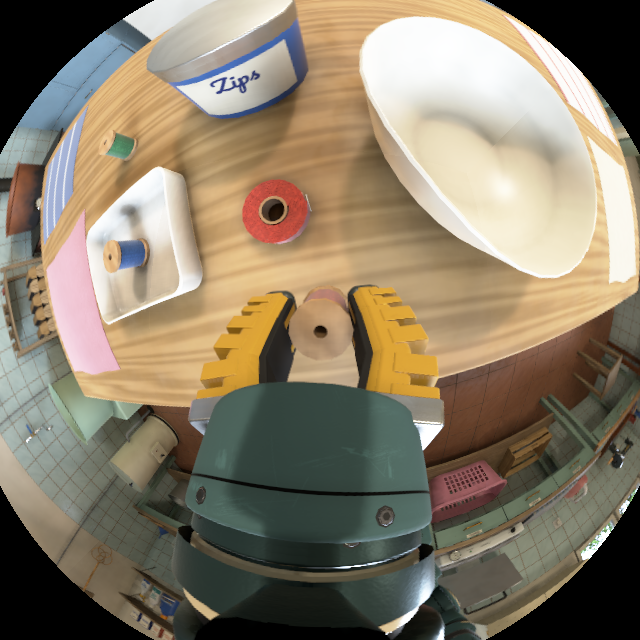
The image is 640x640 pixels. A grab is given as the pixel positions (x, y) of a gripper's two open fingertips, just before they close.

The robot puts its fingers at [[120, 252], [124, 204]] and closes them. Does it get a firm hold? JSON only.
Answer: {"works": false, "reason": "finger_hits_object"}

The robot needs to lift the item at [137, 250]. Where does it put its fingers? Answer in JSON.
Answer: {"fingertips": [[132, 228], [133, 278]]}

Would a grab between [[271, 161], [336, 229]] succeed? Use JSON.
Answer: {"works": false, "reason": "slips"}

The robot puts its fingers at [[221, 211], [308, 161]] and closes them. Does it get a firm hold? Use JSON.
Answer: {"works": false, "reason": "slips"}

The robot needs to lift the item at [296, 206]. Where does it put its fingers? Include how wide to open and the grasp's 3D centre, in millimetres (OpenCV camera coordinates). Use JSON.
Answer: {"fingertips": [[254, 251], [303, 176]], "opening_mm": 72, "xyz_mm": [-33, -83, 153]}

